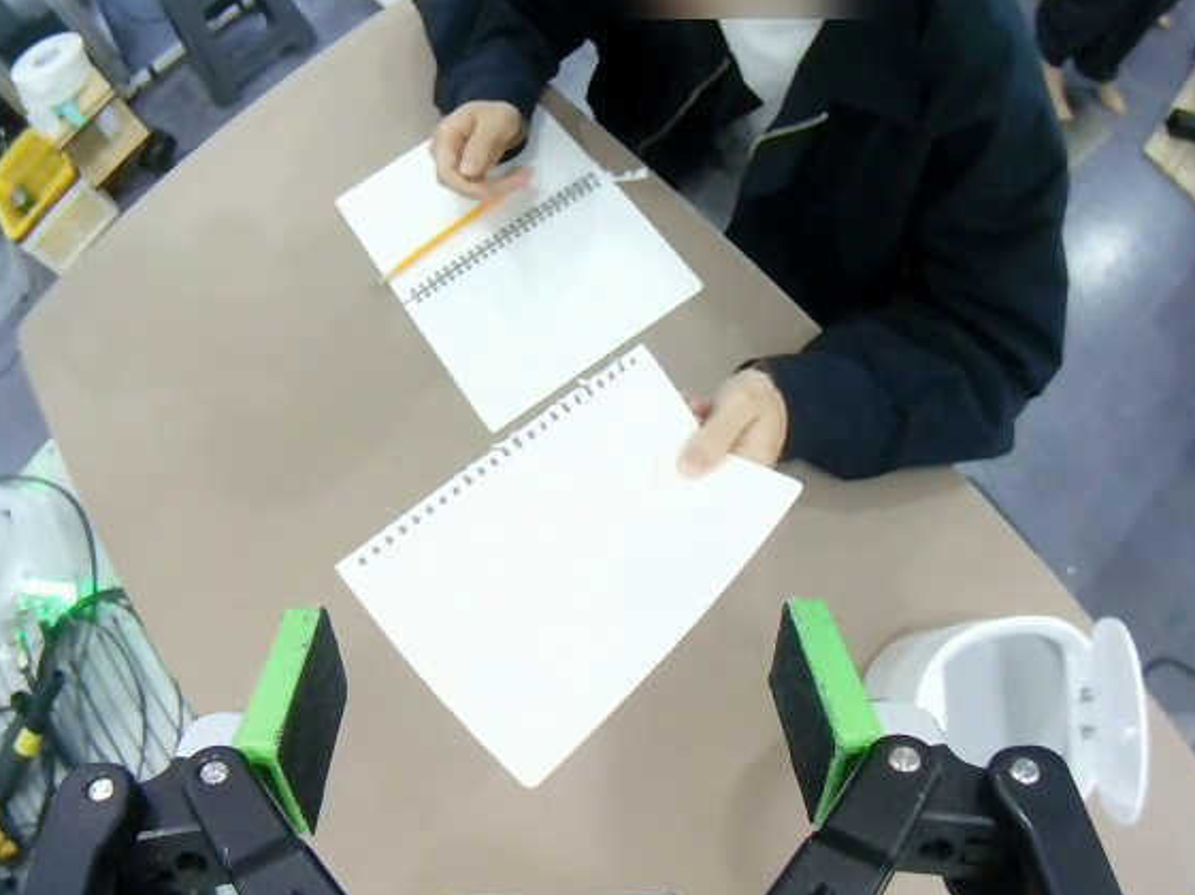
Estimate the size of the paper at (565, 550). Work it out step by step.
Real span ≈ 27.7 cm
Endpoints: (429, 683), (686, 435)
Apparent span = √((686 − 429)² + (683 − 435)²) = 357 px
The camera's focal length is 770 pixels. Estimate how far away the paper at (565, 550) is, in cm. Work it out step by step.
Distance from the camera = focal length × real span / apparent span = 770 × 27.7 / 357 = 59.7 cm
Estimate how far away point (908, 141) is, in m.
0.489
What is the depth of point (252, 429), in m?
0.641
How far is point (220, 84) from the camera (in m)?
1.718
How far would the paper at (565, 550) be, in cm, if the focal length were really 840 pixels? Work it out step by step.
Distance from the camera = focal length × real span / apparent span = 840 × 27.7 / 357 = 65.2 cm
